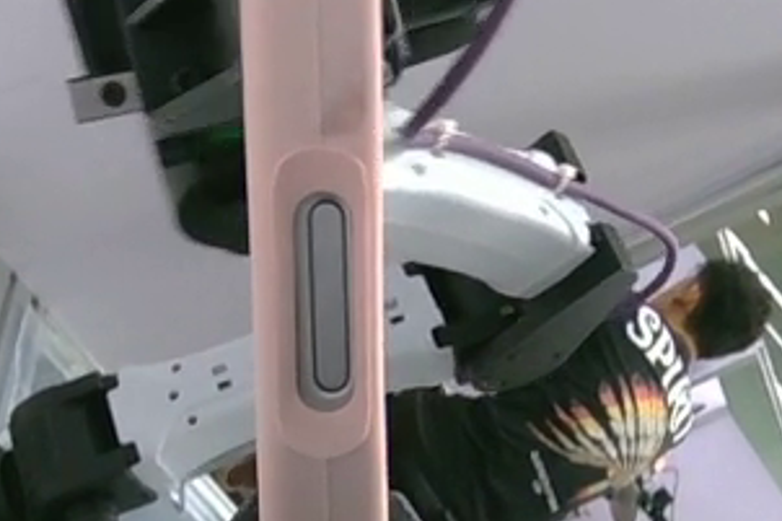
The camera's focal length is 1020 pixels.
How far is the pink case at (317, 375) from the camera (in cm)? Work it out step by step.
Actual size: about 1.1 cm
Opposite edges: (257, 377), (381, 374)
Size in the image = sqrt((381 - 257)^2 + (377 - 374)^2) = 124 px
Depth = focal length * actual size / size in the image = 1020 * 1.1 / 124 = 9.0 cm
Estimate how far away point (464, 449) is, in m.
2.136
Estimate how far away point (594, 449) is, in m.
2.123
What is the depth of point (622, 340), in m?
2.129
